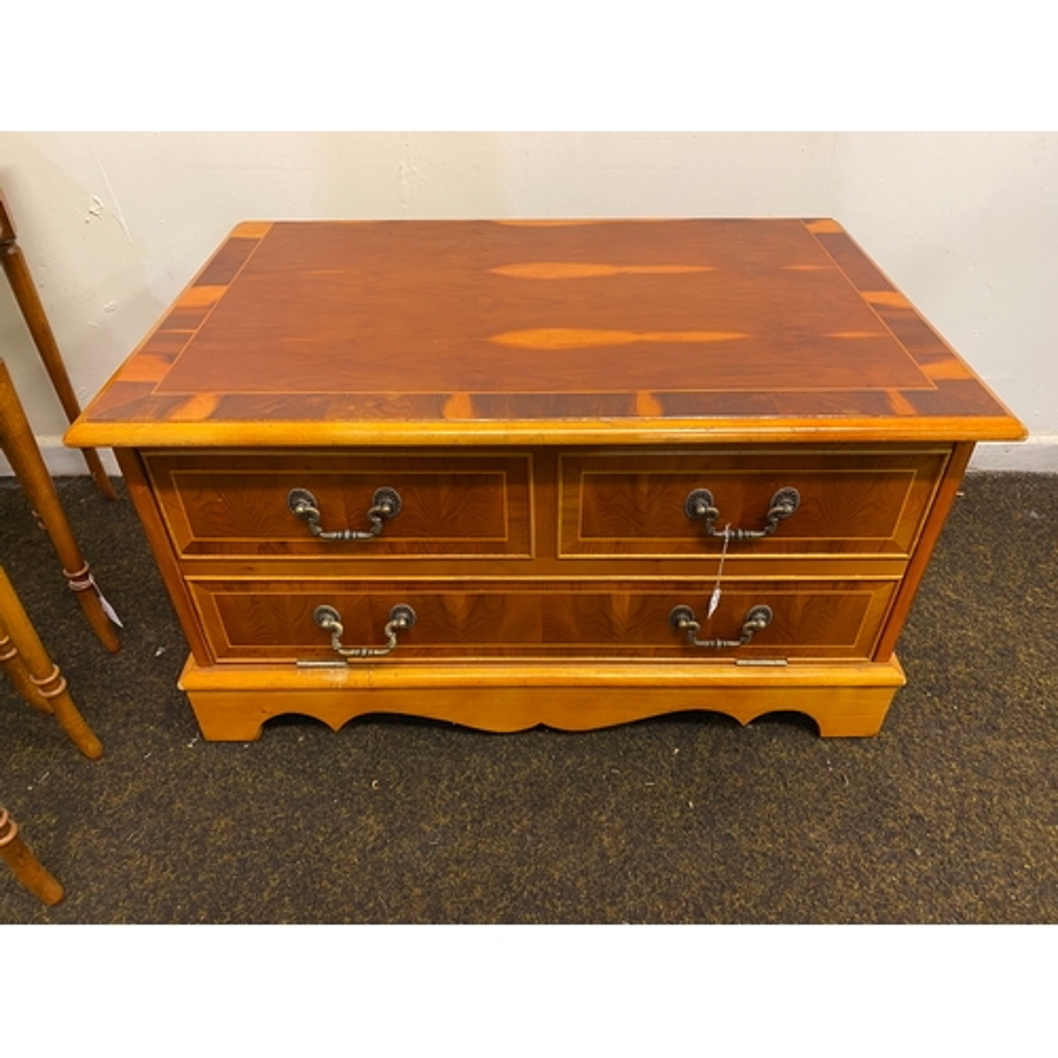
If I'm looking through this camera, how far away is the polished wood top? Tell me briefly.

108 centimeters, roughly.

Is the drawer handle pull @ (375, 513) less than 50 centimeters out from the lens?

no

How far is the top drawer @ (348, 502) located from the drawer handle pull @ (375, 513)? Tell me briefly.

Just about 3 centimeters.

